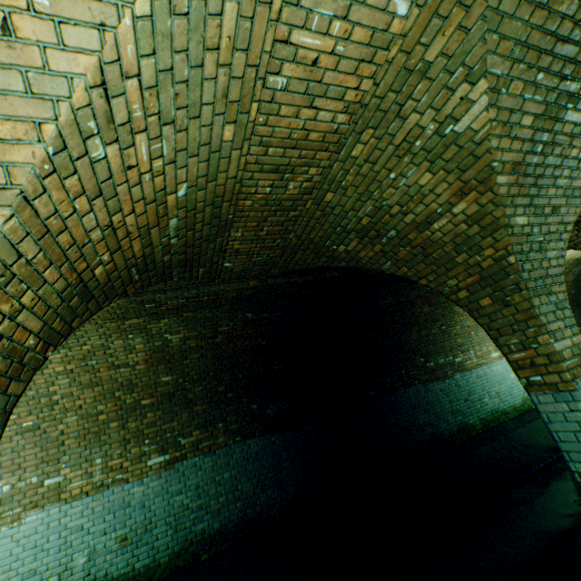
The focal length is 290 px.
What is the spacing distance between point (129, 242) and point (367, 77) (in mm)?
2220

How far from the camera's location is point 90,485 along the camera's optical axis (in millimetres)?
5109

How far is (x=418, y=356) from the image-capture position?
8.39 metres

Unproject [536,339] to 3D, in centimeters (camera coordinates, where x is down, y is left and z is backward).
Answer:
(51, -251, -297)

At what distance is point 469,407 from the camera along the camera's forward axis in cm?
833

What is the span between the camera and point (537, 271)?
3.04 meters

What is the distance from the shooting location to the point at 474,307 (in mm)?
3434

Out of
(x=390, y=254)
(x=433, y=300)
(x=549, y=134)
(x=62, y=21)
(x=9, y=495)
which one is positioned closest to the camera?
(x=62, y=21)

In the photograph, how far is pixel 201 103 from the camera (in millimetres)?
1836

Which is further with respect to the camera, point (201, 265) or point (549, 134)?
point (201, 265)

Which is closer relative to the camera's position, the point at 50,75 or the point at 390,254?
the point at 50,75

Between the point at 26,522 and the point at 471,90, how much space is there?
318 inches

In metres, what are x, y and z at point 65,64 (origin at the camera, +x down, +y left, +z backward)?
(-0.97, 0.96, -1.24)

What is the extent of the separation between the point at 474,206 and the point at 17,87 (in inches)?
132

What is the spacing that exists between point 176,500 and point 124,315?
3.67 m

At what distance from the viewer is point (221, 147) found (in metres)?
2.25

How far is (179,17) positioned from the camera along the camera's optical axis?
1.38 meters

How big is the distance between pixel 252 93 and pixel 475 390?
9.79m

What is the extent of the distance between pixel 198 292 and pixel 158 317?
1192mm

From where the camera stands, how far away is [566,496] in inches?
209

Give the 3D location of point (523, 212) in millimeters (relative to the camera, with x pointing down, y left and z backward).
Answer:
(-767, -2301, -2871)

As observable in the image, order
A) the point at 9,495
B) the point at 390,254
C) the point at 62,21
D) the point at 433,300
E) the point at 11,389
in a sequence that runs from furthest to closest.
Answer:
the point at 433,300
the point at 9,495
the point at 390,254
the point at 11,389
the point at 62,21
